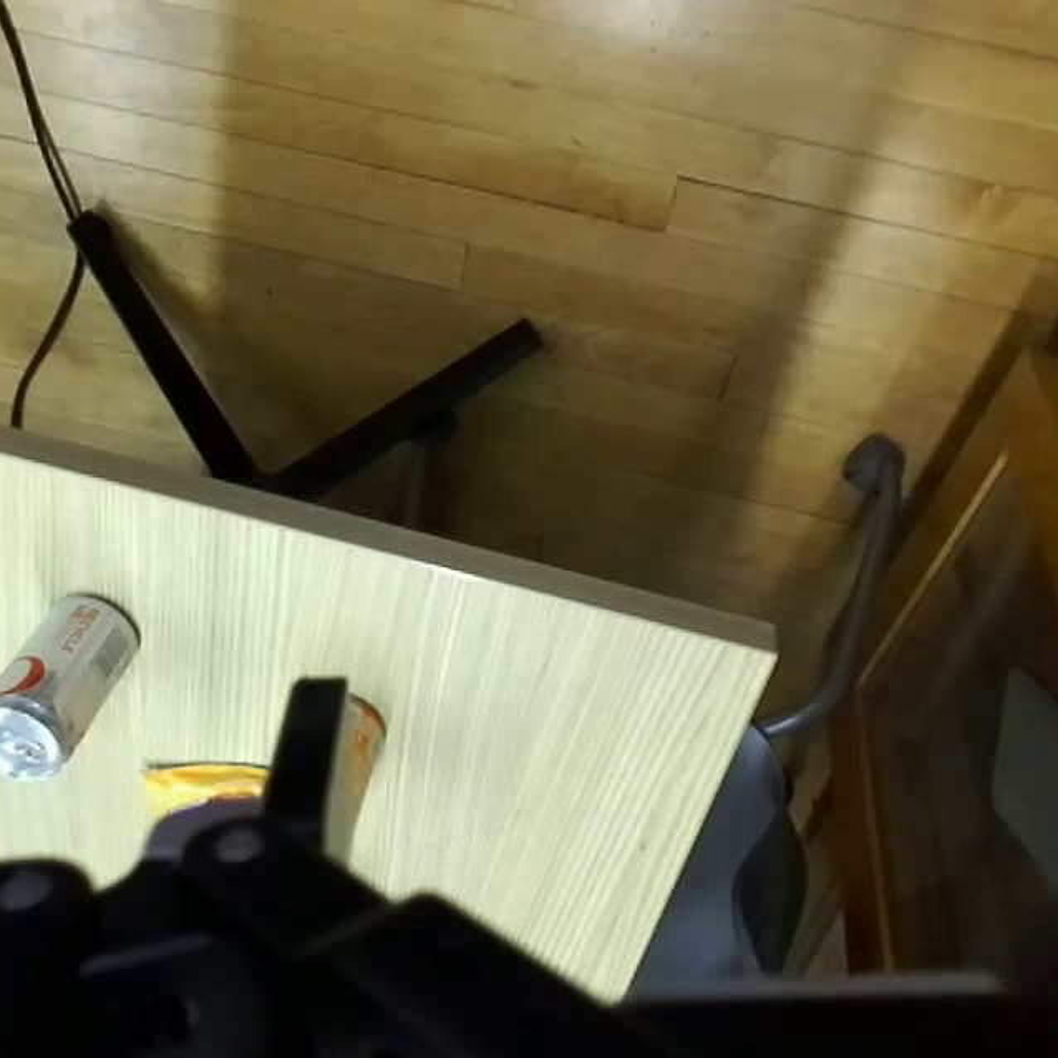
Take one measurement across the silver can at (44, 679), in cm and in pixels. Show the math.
True size ~ 5.2 cm
Opposite edges: (13, 659), (95, 714)
Apparent size = sqrt((95 - 13)**2 + (714 - 659)**2) = 99 px
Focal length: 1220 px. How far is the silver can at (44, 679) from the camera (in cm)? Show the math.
Distance from the camera = focal length * true size / apparent size = 1220 * 5.2 / 99 = 64.1 cm
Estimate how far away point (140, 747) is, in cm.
78.5
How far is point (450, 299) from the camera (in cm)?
124.4
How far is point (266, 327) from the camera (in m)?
1.300
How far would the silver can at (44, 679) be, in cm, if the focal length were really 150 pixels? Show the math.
Distance from the camera = focal length * true size / apparent size = 150 * 5.2 / 99 = 7.9 cm
